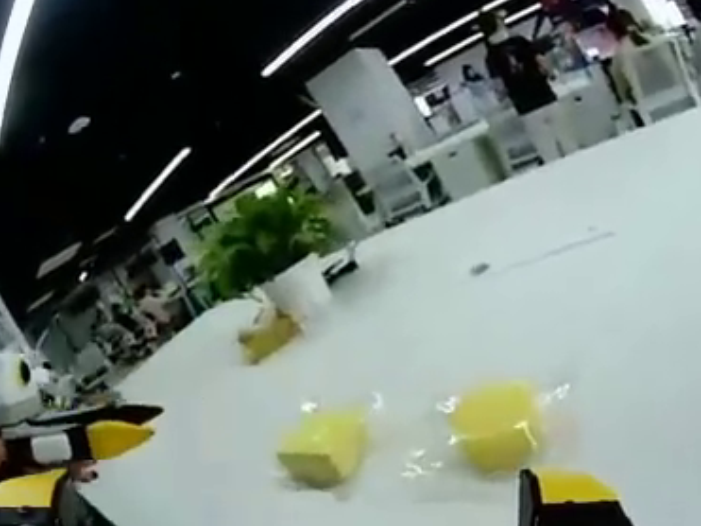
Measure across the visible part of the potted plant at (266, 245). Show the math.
Actual size ≈ 25.9 cm
Endpoints: (212, 231), (318, 259)
Size in pixels = √((318 - 212)² + (259 - 231)²) = 110 px
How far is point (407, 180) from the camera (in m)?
3.408
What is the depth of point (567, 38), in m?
2.185
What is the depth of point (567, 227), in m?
0.548
